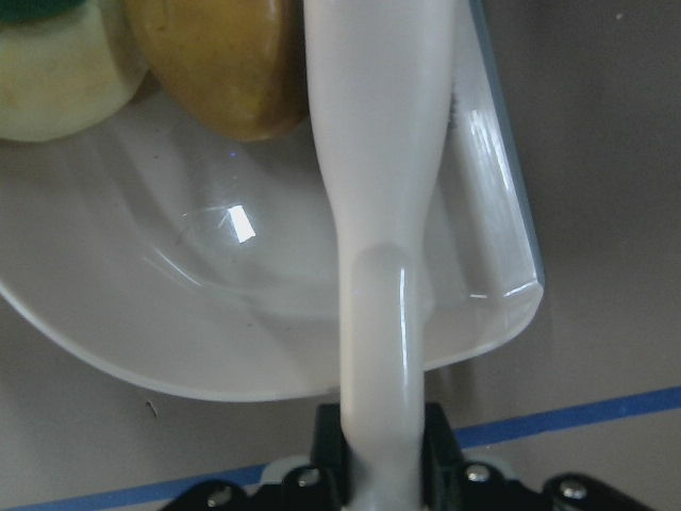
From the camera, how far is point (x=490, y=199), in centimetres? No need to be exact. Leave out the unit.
18
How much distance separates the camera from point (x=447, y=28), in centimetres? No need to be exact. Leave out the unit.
13
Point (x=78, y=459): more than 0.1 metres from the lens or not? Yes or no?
Yes
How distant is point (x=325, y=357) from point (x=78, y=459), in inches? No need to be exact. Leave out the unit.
6
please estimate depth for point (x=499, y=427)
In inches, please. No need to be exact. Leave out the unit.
8
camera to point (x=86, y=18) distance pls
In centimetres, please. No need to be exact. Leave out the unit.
15
